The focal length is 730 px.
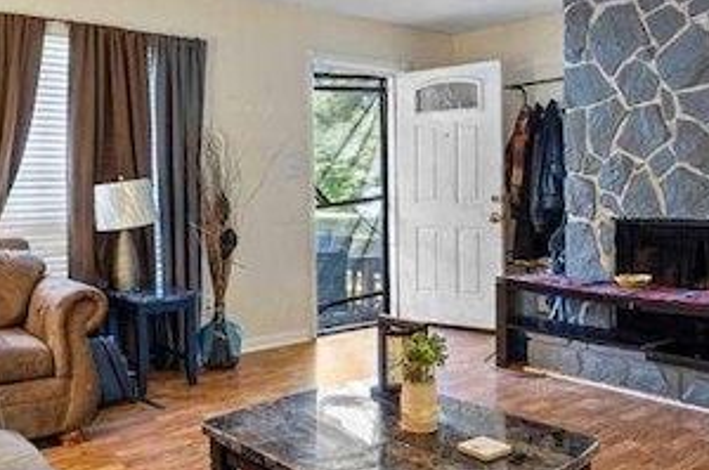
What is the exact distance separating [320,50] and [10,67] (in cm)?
215

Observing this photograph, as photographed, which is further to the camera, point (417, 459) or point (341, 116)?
point (341, 116)

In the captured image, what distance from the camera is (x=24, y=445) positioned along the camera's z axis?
1920mm

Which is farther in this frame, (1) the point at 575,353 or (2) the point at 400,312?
(2) the point at 400,312

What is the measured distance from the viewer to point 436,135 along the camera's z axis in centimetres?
553

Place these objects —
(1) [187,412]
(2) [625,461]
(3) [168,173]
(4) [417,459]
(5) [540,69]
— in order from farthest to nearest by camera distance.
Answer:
(5) [540,69], (3) [168,173], (1) [187,412], (2) [625,461], (4) [417,459]

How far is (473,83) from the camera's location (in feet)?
17.4

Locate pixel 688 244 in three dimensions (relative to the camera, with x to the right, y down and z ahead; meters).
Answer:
(1.82, 0.04, 4.05)

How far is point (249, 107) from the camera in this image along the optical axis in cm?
476

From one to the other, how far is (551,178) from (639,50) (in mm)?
1170

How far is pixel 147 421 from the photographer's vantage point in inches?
134

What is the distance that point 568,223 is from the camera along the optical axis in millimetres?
4610

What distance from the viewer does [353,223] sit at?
6.14 m

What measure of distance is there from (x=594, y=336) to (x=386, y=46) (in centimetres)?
274

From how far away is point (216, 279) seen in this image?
14.6 ft

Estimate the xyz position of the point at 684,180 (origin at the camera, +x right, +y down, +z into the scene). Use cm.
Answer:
(178, -30, 399)

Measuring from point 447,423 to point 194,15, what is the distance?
3322mm

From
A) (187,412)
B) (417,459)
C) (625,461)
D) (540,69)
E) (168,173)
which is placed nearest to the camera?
(417,459)

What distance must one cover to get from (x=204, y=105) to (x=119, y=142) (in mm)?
641

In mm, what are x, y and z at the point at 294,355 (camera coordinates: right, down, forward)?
(-395, 768, 4752)

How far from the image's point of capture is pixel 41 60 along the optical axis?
3.85m

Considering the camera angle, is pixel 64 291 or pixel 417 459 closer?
pixel 417 459

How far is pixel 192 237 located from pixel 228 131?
0.74 metres
